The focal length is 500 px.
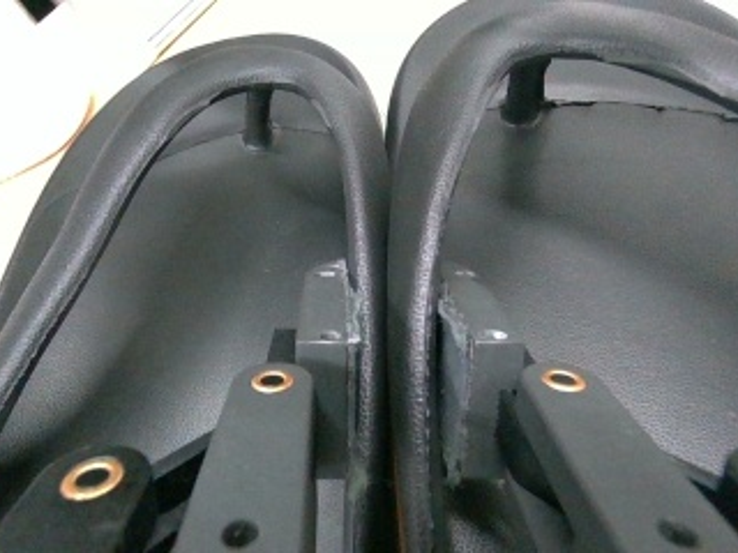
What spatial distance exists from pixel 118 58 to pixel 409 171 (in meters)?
0.314

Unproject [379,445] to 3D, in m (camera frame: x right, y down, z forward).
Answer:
(0.002, 0.028, 0.084)

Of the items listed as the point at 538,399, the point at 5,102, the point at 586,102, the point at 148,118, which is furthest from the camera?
the point at 5,102

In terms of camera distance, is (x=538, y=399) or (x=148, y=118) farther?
(x=148, y=118)

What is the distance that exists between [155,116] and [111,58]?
0.261 meters

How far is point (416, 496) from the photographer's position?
0.079 meters

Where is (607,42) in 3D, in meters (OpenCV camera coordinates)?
(0.045, -0.045, 0.097)

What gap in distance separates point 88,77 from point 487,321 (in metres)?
0.342

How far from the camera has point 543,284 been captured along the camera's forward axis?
0.159 metres

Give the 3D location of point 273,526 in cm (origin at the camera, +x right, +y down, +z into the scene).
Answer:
(-0.9, 2.4, 4.8)

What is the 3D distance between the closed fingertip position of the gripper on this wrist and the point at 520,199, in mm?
87

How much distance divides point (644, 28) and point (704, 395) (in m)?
0.083

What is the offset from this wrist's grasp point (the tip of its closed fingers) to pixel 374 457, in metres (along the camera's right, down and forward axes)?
(-0.003, 0.024, -0.030)

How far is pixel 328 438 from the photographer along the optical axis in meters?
0.078

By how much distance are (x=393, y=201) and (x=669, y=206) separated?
119 millimetres

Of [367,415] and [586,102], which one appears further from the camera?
[586,102]

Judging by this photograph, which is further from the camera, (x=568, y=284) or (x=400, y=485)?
(x=568, y=284)

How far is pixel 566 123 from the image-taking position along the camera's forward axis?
0.191 m

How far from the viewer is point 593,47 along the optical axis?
0.320 ft

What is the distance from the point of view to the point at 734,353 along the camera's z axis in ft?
0.418

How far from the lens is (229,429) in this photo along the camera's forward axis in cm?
6.1

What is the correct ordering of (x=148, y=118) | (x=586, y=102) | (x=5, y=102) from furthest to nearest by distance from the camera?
(x=5, y=102) > (x=586, y=102) > (x=148, y=118)

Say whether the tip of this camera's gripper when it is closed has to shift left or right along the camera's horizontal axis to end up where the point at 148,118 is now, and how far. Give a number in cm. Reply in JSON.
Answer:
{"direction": "left", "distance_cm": 5.8}

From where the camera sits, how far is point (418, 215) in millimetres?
90

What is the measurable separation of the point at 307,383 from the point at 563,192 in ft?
0.452

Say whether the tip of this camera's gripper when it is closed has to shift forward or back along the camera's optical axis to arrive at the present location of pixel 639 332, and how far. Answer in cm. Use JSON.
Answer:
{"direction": "forward", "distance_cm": 2.6}

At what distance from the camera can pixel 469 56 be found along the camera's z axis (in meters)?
0.096
